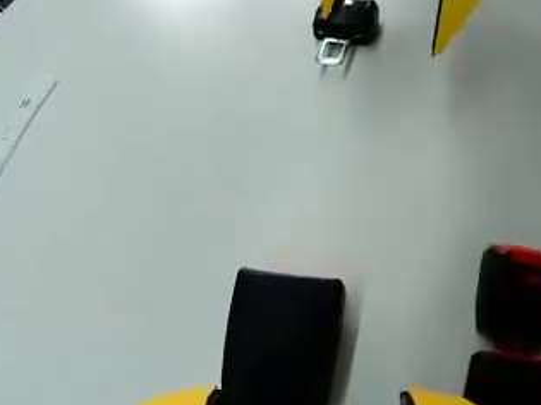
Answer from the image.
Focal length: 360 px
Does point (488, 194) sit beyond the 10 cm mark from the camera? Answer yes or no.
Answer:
yes
